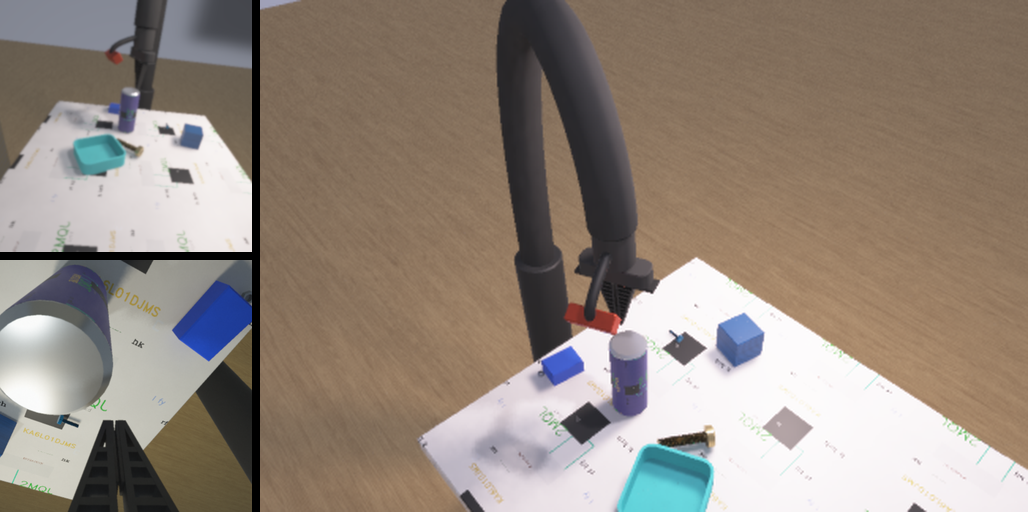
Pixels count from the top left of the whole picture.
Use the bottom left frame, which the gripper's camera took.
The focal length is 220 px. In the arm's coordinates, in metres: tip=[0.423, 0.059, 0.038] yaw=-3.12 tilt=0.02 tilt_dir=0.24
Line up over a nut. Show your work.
Nut: pixel (251, 296)
Where the gripper would land: (107, 337)
Gap right in the image: about 0.125 m
Gap up in the image: about 0.041 m
Image right, in the arm's axes = (cos(yaw), sin(yaw)) = (cos(-3.12), sin(-3.12)) = (-1.000, -0.022)
Image up, in the arm's axes = (-sin(yaw), cos(yaw)) = (0.022, -1.000)
Move = gap right * image right + gap up * image up = 0.125 * (-1.000, -0.022) + 0.041 * (0.022, -1.000) = (-0.124, -0.044) m
Goal = tip + move = (0.423, 0.059) + (-0.124, -0.044) = (0.299, 0.015) m
Length of the move = sqrt((-0.124)^2 + (-0.044)^2) = 0.132 m
Lined up before moving (within 0.02 m)? 0.132 >= 0.02, so no
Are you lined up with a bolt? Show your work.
Bolt: pixel (66, 421)
Where the gripper would land: (107, 337)
Gap right in the image: about -0.047 m
Gap up in the image: about -0.107 m
Image right, in the arm's axes = (cos(yaw), sin(yaw)) = (cos(-3.12), sin(-3.12)) = (-1.000, -0.022)
Image up, in the arm's axes = (-sin(yaw), cos(yaw)) = (0.022, -1.000)
Move = gap right * image right + gap up * image up = -0.047 * (-1.000, -0.022) + (-0.107) * (0.022, -1.000) = (0.045, 0.108) m
Goal = tip + move = (0.423, 0.059) + (0.045, 0.108) = (0.468, 0.167) m
Length of the move = sqrt(0.045^2 + 0.108^2) = 0.117 m
Lined up (within 0.02 m)? 0.117 >= 0.02, so no
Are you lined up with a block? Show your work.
Block: pixel (215, 320)
Where the gripper would land: (107, 337)
Gap right in the image: about 0.088 m
Gap up in the image: about 0.027 m
Image right, in the arm's axes = (cos(yaw), sin(yaw)) = (cos(-3.12), sin(-3.12)) = (-1.000, -0.022)
Image up, in the arm's axes = (-sin(yaw), cos(yaw)) = (0.022, -1.000)
Move = gap right * image right + gap up * image up = 0.088 * (-1.000, -0.022) + 0.027 * (0.022, -1.000) = (-0.087, -0.029) m
Goal = tip + move = (0.423, 0.059) + (-0.087, -0.029) = (0.336, 0.030) m
Length of the move = sqrt((-0.087)^2 + (-0.029)^2) = 0.092 m
Lined up (within 0.02 m)? 0.092 >= 0.02, so no
